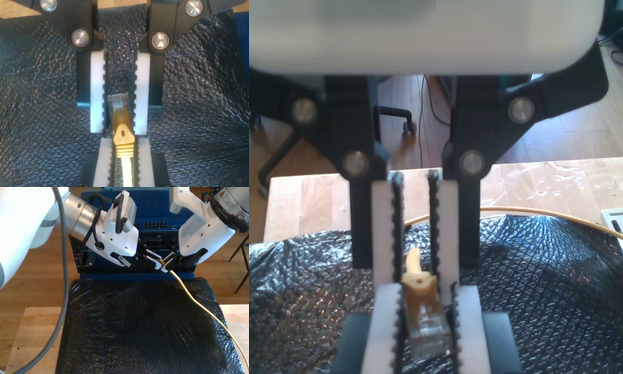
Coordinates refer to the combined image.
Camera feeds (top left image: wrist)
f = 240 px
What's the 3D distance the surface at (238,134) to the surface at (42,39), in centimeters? It comes to 42.4 cm.
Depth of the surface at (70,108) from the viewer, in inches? 18.1 in.
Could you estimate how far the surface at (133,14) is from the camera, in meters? 0.495 m from the camera.
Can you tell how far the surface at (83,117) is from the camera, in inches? About 18.0 in from the camera.
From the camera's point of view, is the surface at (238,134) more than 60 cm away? no
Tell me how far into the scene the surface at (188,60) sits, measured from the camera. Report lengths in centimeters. That's 47.4 cm.
